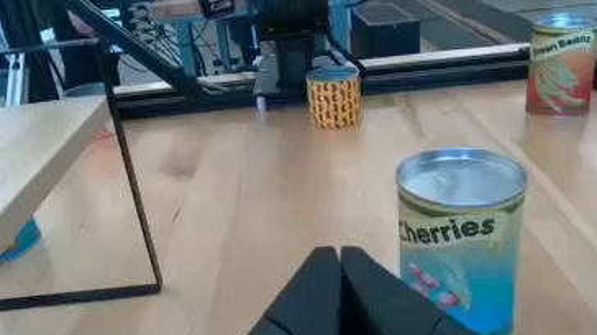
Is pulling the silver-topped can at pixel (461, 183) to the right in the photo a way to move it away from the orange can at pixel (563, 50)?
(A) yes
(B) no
B
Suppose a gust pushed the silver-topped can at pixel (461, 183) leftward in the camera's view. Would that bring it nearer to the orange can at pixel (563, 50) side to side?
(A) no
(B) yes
A
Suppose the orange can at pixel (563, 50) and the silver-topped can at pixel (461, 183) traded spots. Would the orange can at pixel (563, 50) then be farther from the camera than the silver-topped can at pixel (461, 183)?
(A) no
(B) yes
A
